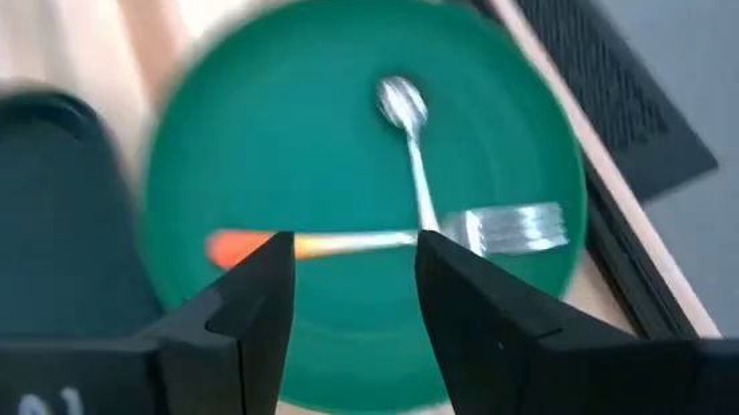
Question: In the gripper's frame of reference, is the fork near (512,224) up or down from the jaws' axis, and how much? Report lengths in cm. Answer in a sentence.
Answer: The up/down move of the end effector in its own frame that lines it up with the fork near (512,224) is 5.7 cm down.

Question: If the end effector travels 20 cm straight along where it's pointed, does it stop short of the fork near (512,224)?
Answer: No.

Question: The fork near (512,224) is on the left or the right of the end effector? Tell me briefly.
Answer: Right, I think.

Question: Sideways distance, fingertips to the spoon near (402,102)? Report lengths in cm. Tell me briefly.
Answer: 4.7 cm right to line up with the spoon near (402,102).

